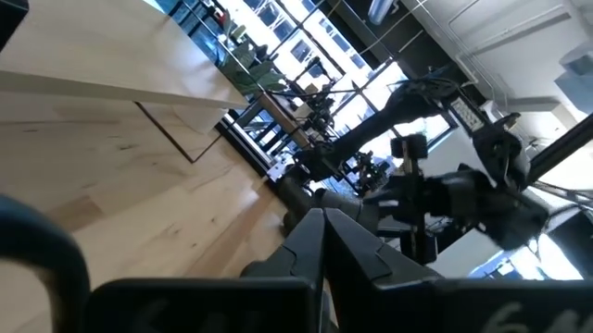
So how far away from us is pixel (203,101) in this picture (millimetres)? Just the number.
321
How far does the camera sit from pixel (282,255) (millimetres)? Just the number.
69
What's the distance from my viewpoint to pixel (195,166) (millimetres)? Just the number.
535
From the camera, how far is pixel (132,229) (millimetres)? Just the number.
318
